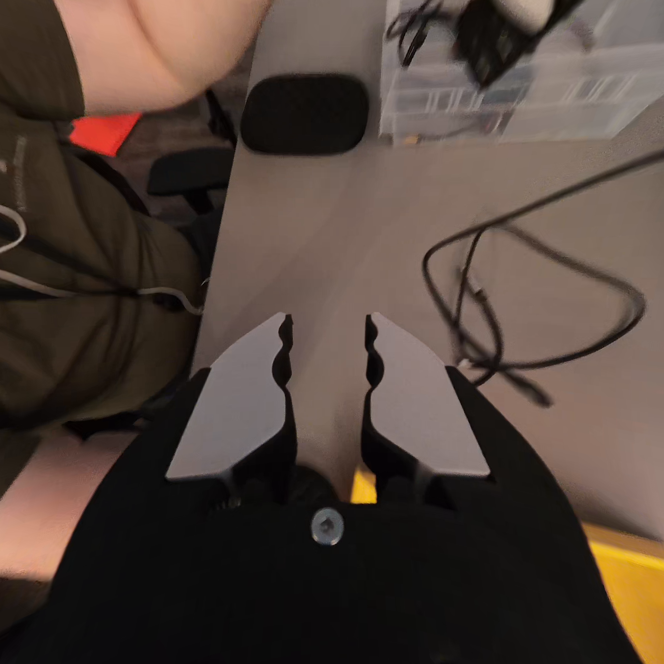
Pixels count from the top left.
- Determine whether point 600,75 or point 563,29 is closer to the camera.
A) point 563,29
B) point 600,75
- B)
- Compute the depth of point 7,129 in camera coordinates.
A) 12 cm
B) 5 cm
C) 26 cm
- C)
- Is point 113,125 farther from the camera than point 235,451?
A) No
B) Yes
- B)
- how far apart point 245,79 and point 602,237
A) 290 cm
B) 182 cm
- B)
